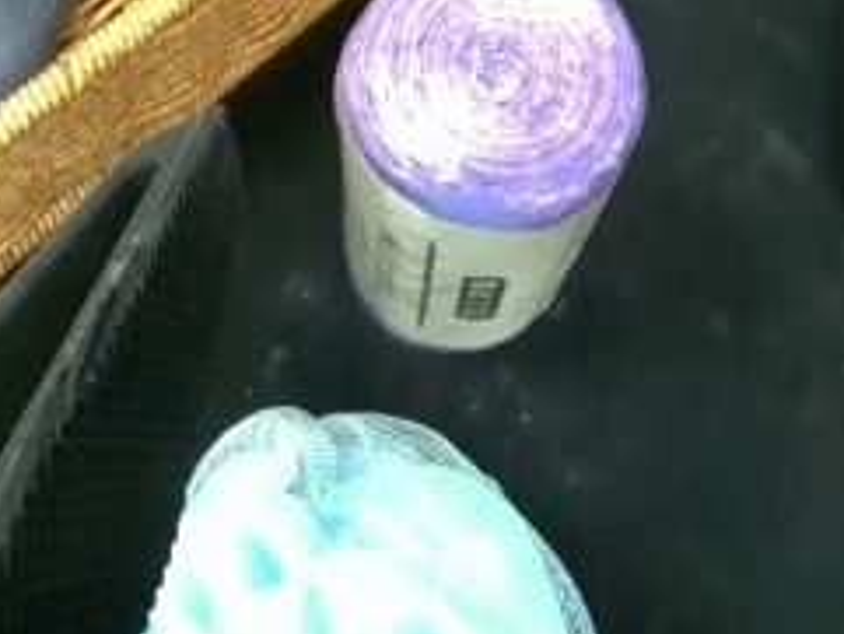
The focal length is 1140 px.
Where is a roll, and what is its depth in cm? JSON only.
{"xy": [492, 61], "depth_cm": 22.9}
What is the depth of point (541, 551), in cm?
23.6
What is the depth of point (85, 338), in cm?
8.7
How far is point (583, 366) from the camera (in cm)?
32.2
